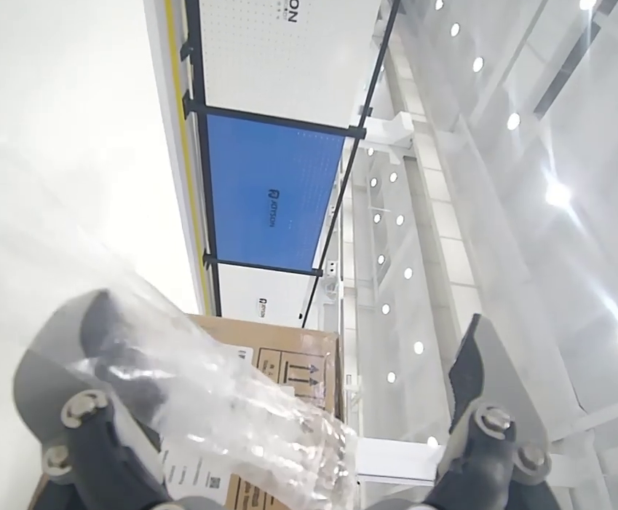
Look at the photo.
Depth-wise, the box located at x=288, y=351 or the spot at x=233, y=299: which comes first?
the box located at x=288, y=351
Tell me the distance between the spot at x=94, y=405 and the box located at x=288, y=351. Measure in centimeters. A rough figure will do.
19cm
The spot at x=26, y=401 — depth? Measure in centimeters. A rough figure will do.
7cm
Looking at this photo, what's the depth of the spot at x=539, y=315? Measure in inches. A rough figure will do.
186in
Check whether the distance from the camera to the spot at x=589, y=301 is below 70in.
no
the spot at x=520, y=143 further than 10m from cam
no
